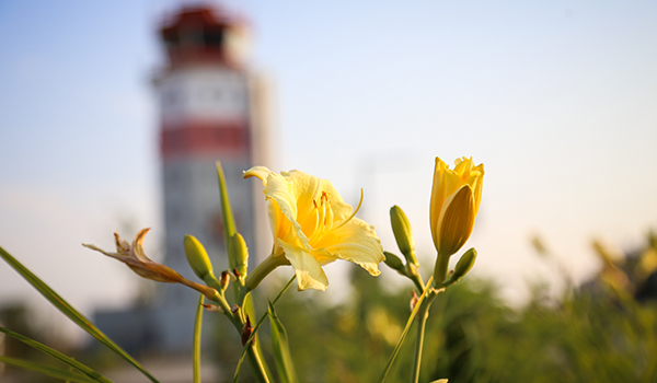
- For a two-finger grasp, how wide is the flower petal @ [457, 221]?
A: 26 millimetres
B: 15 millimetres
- B: 15 millimetres
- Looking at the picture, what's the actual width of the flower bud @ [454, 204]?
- 21 millimetres
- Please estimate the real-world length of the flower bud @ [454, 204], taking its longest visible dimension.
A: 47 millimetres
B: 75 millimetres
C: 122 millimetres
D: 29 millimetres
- A: 47 millimetres
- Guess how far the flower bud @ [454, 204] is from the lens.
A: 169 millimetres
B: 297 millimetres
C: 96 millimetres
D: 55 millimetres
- B: 297 millimetres
